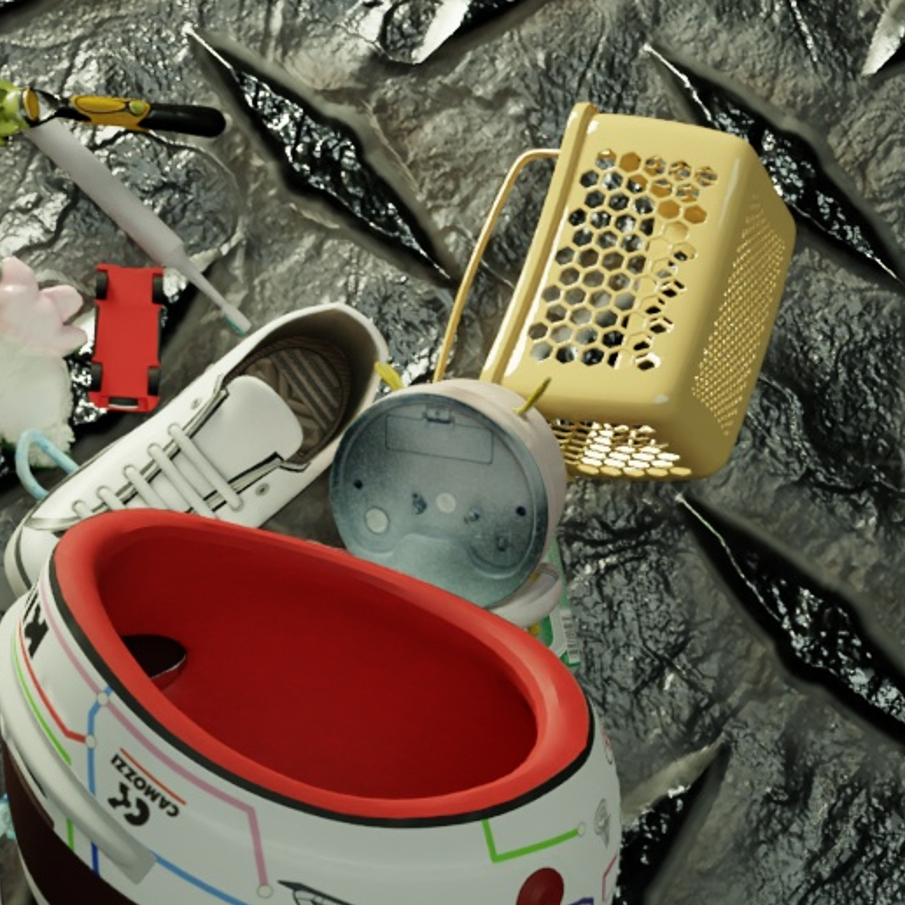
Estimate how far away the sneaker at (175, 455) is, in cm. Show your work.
Edge pixels: (17, 591), (371, 320)
True size parallel to the image plane ≈ 23.1 cm
Size in pixels = √((371 − 17)² + (591 − 320)²) = 446 px
Focal length ≈ 1610 px
Distance from the camera = focal length × true size ÷ size in pixels = 1610 × 23.1 ÷ 446 = 83.4 cm
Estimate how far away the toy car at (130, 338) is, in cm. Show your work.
Edge pixels: (132, 267), (122, 412)
True size parallel to the image plane ≈ 8.1 cm
Size in pixels = √((132 − 122)² + (412 − 267)²) = 145 px
Distance from the camera = focal length × true size ÷ size in pixels = 1610 × 8.1 ÷ 145 = 89.9 cm
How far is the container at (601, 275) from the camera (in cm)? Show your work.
Edge pixels: (687, 124), (572, 473)
True size parallel to the image plane ≈ 20.4 cm
Size in pixels = √((687 − 572)² + (473 − 124)²) = 367 px
Distance from the camera = focal length × true size ÷ size in pixels = 1610 × 20.4 ÷ 367 = 89.5 cm
